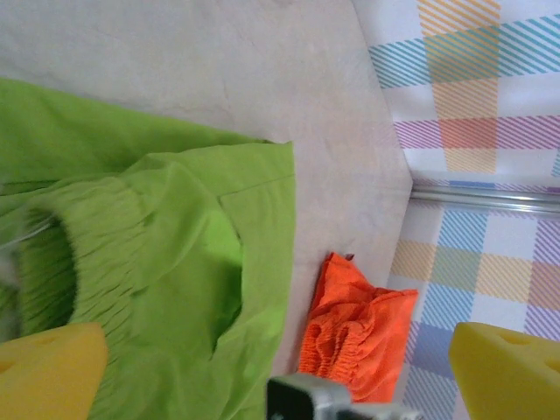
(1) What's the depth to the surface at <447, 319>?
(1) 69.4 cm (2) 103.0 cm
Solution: 1
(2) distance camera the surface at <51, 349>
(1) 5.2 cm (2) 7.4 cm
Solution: 2
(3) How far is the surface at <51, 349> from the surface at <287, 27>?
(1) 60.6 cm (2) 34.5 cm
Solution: 2
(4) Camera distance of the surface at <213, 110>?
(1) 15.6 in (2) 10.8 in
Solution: 2
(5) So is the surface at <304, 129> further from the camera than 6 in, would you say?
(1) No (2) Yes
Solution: 2
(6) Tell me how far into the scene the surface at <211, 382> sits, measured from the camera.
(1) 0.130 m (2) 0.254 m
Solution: 2
